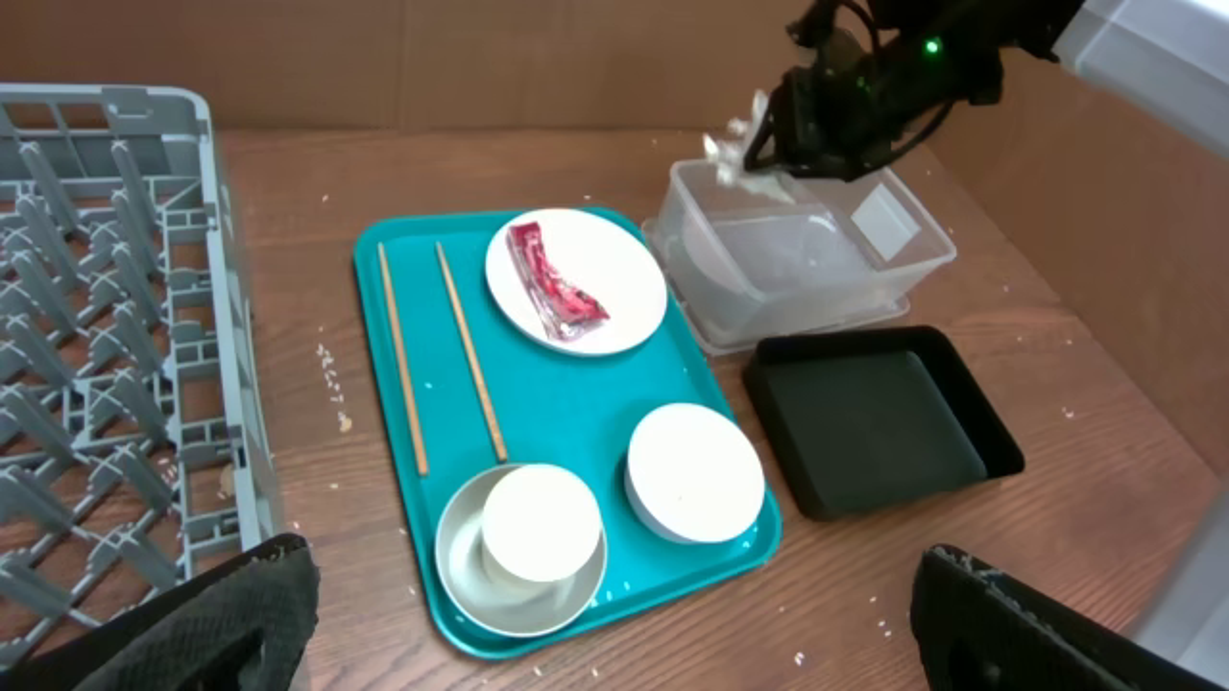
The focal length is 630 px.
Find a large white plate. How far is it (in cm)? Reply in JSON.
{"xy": [600, 258], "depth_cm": 66.6}
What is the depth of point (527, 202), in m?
0.698
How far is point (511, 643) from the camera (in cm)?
43.5
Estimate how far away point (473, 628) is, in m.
0.433
